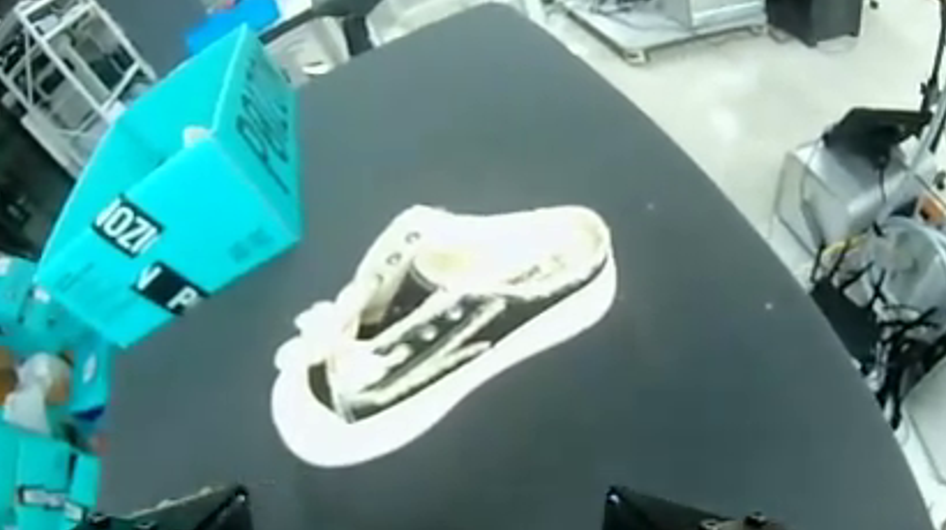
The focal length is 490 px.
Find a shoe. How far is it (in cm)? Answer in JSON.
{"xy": [453, 296], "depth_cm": 25.1}
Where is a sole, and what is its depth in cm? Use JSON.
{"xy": [314, 434], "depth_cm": 31.1}
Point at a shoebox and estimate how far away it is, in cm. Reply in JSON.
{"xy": [183, 203], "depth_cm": 41.2}
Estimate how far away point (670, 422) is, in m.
0.267
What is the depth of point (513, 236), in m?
0.330
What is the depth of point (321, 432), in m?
0.309
